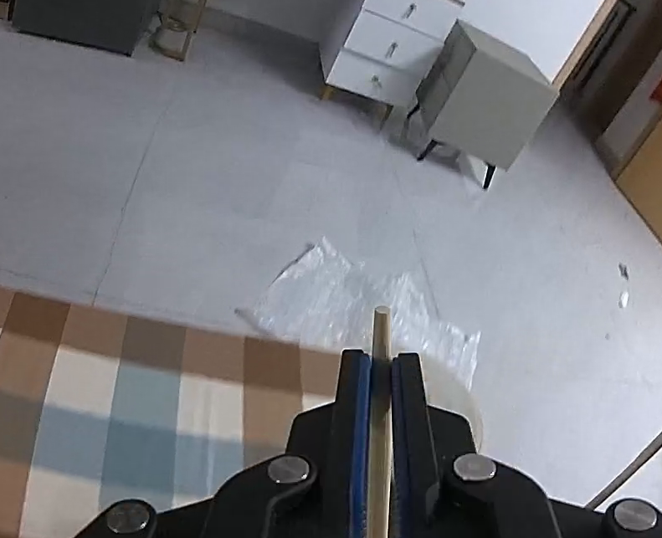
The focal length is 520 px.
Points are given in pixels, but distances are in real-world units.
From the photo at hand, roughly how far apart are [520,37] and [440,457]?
8.037ft

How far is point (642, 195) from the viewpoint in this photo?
2.60 m

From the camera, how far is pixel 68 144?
1169 mm

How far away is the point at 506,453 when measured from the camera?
1025 mm

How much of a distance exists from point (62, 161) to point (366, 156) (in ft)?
3.26

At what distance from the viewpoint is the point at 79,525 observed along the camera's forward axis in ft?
1.12

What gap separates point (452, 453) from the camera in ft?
0.28

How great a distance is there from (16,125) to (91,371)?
1016 millimetres

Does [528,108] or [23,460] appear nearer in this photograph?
[23,460]

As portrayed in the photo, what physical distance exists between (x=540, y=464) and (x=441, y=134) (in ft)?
3.85

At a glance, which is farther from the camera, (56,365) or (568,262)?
(568,262)

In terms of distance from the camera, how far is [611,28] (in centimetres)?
352.6

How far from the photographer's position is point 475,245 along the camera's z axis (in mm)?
1592

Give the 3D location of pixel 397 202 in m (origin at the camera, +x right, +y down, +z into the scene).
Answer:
(0.206, -0.206, 1.582)

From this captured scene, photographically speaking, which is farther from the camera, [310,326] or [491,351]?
[491,351]

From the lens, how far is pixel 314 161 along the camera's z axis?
5.121 ft

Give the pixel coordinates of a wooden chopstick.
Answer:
[376, 476]

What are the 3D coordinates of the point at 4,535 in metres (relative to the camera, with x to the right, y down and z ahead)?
(-0.258, 0.208, 0.304)

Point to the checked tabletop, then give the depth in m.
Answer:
(43, 424), 0.386 m
